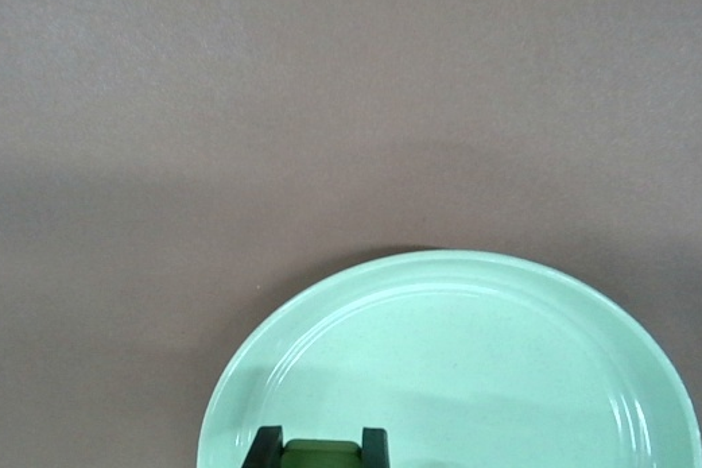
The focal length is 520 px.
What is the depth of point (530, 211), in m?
0.205
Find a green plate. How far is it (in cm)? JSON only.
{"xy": [515, 387], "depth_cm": 21.7}
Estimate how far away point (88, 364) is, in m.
0.235
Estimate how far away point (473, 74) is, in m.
0.195
